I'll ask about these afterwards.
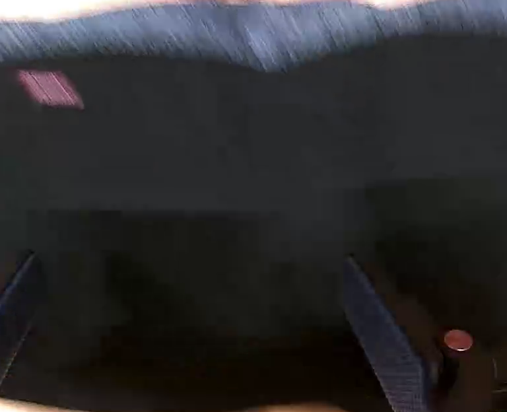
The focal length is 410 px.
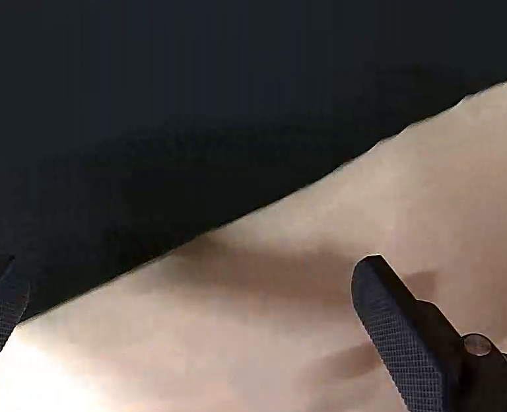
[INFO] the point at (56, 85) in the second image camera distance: 163 mm
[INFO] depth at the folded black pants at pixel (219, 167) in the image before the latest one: 167 mm
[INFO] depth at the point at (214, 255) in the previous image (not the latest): 157 mm
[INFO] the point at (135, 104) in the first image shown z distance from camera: 169 mm
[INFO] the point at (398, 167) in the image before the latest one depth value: 172 mm
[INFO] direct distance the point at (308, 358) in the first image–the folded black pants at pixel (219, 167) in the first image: 86 mm
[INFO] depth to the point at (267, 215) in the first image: 163 mm
